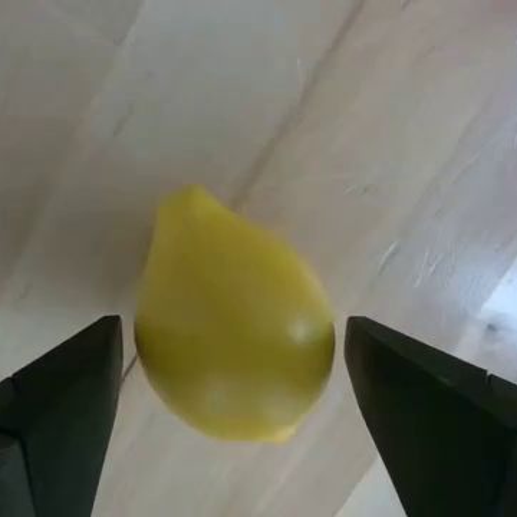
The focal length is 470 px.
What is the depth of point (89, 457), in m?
0.083
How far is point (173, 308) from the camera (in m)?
0.100
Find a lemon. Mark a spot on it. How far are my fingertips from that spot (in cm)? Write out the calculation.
Where the fingertips would meet: pixel (247, 337), depth ≈ 10.9 cm
Lemon: pixel (231, 319), depth ≈ 9.6 cm
Ahead = object depth - fingertip depth = 9.6 - 10.9 = -1.3 cm
Right of the fingertips ≈ -0.4 cm
Down from the fingertips ≈ -0.6 cm
Total distance = sqrt(ahead^2 + right^2 + down^2) = sqrt((-1.3)^2 + (-0.4)^2 + (-0.6)^2) = 1.5 cm
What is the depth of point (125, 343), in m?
0.131
